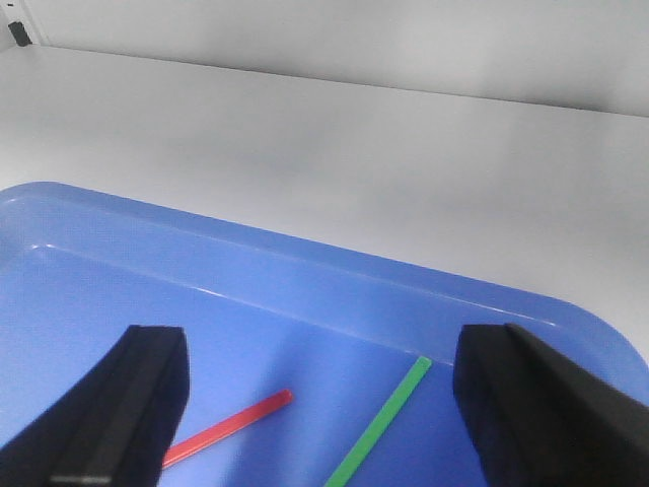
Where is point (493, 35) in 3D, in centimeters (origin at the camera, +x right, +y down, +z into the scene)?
(11.0, -12.6, 32.8)

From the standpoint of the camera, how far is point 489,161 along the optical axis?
30.3 centimetres

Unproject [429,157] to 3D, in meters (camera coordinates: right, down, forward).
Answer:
(0.066, -0.044, 0.312)

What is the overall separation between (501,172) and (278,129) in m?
0.154

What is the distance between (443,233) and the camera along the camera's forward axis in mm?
262

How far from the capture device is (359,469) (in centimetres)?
17.8

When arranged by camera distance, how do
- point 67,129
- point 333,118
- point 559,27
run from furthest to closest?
point 67,129
point 333,118
point 559,27

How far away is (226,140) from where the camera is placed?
350 millimetres

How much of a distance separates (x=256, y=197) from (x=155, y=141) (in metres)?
0.108

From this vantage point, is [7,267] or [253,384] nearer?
[253,384]

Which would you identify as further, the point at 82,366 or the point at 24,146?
the point at 24,146

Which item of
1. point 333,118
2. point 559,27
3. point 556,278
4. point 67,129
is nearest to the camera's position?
point 556,278

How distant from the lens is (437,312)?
0.198 meters

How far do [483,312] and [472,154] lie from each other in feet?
0.480

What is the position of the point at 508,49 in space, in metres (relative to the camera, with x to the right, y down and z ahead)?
(0.121, -0.118, 0.330)

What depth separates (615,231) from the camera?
0.252 m

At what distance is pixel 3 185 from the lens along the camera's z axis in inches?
13.29

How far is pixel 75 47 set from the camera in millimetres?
507

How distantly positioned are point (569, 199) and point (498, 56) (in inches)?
4.67

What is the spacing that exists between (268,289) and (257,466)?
74 millimetres

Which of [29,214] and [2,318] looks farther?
[29,214]

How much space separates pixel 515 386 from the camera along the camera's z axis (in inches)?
3.45

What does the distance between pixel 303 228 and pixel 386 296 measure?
0.278 feet
